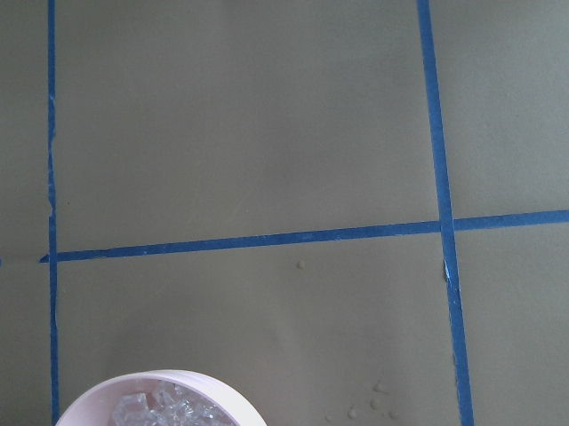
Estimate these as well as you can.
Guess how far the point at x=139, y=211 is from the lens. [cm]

42.4

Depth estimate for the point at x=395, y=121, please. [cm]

36.6

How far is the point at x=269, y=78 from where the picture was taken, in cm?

39.9

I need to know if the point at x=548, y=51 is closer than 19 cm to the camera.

No.

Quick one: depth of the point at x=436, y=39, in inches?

14.2

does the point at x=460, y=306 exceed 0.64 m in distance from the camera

No.

